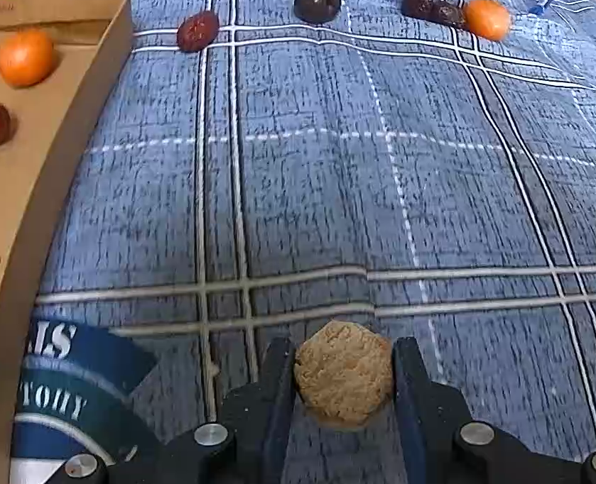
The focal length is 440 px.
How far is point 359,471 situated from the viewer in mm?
130

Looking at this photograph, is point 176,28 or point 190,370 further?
point 176,28

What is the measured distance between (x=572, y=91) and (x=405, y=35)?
0.13 m

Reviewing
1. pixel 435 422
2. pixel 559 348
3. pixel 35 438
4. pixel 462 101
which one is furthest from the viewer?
pixel 462 101

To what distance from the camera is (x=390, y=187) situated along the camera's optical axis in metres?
0.19

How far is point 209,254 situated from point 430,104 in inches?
5.54

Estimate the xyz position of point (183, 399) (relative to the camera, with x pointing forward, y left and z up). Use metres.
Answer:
(0.136, 0.039, -0.052)

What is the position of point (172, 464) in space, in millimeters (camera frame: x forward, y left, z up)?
(68, 23, -39)

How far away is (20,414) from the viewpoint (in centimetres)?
12.4

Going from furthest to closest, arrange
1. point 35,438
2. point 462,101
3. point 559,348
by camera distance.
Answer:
1. point 462,101
2. point 559,348
3. point 35,438

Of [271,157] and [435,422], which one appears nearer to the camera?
[435,422]

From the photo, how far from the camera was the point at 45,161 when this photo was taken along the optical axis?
0.435 ft

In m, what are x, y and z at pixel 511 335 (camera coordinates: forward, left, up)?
(0.160, -0.086, -0.039)

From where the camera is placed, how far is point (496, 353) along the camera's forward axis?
0.15 meters

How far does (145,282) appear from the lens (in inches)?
6.08

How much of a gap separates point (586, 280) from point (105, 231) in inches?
8.51

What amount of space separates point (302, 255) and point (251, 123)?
71 mm

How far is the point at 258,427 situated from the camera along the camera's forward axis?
8.1 cm

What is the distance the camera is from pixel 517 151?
209mm

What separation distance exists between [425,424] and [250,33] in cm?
22.3

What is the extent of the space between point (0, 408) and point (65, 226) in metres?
0.08

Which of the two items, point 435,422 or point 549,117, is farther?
point 549,117

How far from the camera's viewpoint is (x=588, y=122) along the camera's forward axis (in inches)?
9.36
